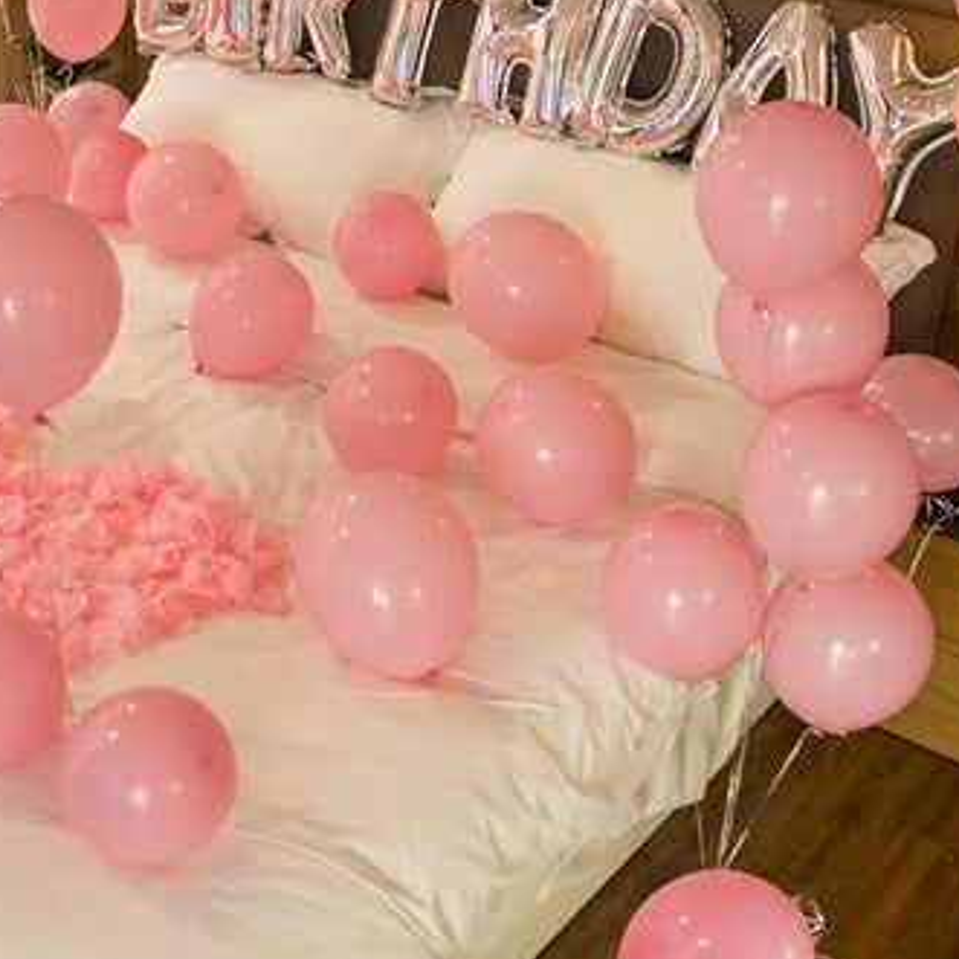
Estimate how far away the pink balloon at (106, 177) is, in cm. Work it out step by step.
Edges: (119, 128), (94, 222)
Actual span ≈ 18.3 cm
Span in pixels = √((119 − 94)² + (222 − 128)²) = 97 px
Focal length ≈ 1620 px
Depth = focal length × actual span ÷ span in pixels = 1620 × 18.3 ÷ 97 = 305.6 cm
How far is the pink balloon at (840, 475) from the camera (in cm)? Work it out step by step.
Edges: (829, 393), (829, 579)
Actual span ≈ 20.6 cm
Span in pixels = 579 − 393 = 186 px
Depth = focal length × actual span ÷ span in pixels = 1620 × 20.6 ÷ 186 = 179.4 cm
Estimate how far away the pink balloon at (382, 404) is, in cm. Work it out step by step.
Edges: (322, 410), (458, 410)
Actual span ≈ 19.0 cm
Span in pixels = 458 − 322 = 136 px
Depth = focal length × actual span ÷ span in pixels = 1620 × 19.0 ÷ 136 = 226.3 cm
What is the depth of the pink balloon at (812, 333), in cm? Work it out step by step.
Edges: (718, 350), (889, 321)
Actual span ≈ 20.2 cm
Span in pixels = √((889 − 718)² + (350 − 321)²) = 173 px
Depth = focal length × actual span ÷ span in pixels = 1620 × 20.2 ÷ 173 = 189.2 cm
